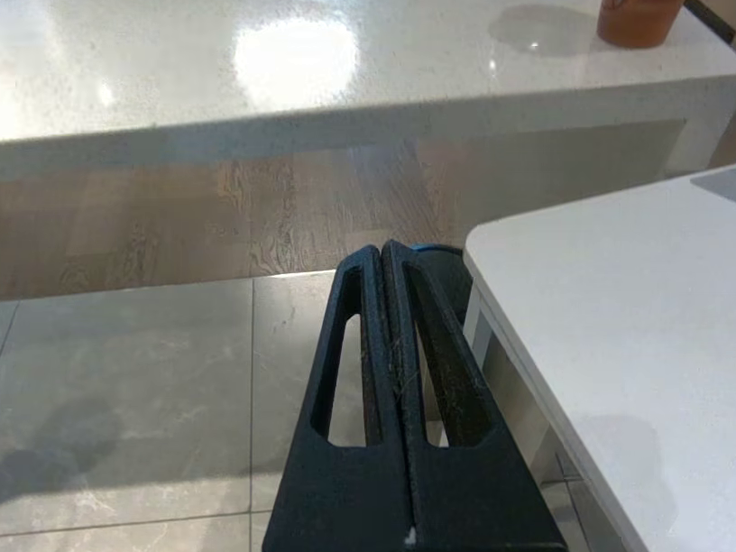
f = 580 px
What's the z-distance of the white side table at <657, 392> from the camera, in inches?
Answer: 15.6 in.
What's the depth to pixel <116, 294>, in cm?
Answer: 139.5 cm.
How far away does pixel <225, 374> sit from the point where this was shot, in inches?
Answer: 49.0 in.
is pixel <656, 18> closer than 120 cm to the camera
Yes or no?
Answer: Yes.
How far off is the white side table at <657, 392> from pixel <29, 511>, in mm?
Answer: 1129 mm.
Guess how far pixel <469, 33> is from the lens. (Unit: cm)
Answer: 53.1 cm.
